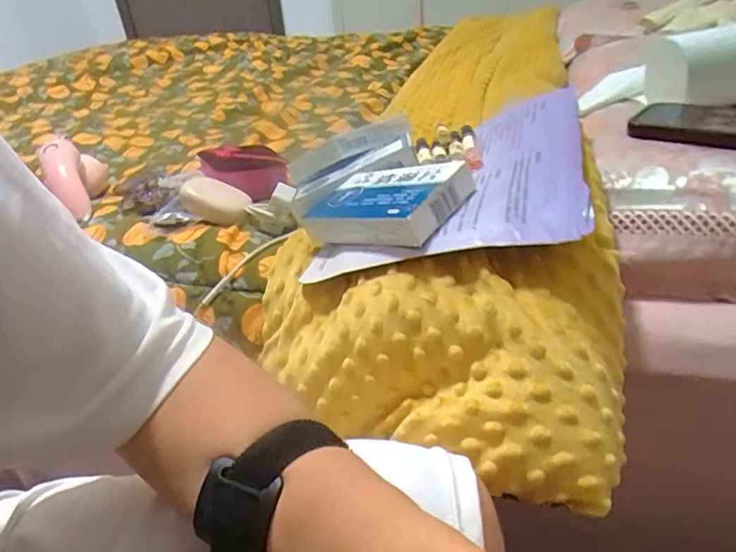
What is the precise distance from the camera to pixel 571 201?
1.207 ft

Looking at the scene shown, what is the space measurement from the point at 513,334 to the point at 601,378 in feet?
0.20

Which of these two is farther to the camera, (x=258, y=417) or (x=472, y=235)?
(x=472, y=235)

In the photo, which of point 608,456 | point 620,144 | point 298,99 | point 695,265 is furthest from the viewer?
point 298,99

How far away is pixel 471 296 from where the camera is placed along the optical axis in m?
0.37

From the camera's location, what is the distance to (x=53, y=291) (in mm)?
217

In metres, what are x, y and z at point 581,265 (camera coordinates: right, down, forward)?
(0.150, -0.007, 0.367)

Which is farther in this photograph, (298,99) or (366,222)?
(298,99)

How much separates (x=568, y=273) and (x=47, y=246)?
1.011 ft

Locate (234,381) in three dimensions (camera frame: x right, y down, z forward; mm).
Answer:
(-67, 53, 263)

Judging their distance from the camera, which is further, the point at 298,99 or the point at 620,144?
the point at 298,99

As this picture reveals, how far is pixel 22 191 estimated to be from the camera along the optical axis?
21.3cm

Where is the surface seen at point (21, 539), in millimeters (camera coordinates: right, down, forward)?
(-195, 148, 295)

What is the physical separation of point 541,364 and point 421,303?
0.09m

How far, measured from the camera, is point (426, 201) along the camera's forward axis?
38.9cm

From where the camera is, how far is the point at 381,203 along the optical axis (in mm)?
421

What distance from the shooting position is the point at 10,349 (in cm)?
21.3

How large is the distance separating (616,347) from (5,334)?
35.6 cm

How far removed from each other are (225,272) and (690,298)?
0.41 m

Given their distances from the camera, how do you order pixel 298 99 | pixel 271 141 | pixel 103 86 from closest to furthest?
1. pixel 271 141
2. pixel 298 99
3. pixel 103 86

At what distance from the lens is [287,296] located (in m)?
0.46

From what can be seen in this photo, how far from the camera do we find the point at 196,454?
0.23 metres

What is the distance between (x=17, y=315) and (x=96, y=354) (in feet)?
0.13
